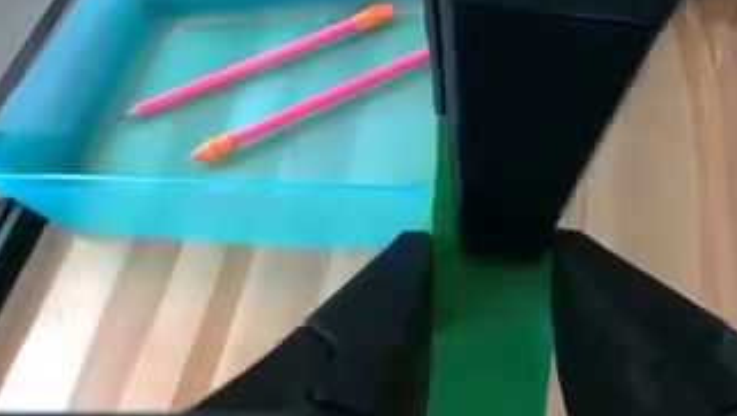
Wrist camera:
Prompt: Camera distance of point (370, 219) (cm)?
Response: about 33.9 centimeters

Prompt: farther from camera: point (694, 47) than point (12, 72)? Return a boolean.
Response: false

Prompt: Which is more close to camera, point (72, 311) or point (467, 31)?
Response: point (467, 31)

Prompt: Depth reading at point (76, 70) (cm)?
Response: about 45.5 centimeters

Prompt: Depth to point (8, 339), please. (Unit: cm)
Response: about 40.9 centimeters

